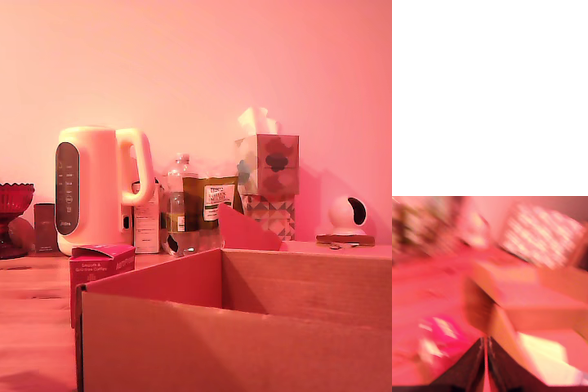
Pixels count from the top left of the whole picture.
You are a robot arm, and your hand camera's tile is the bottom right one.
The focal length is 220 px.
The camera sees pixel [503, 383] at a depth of 7.9 cm.
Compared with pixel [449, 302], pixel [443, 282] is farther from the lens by 7.5 cm.
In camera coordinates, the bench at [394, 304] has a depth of 42.9 cm.
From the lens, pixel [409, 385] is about 28.7 cm away.
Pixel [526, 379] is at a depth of 8.1 cm.
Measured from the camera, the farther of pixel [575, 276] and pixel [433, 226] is pixel [433, 226].
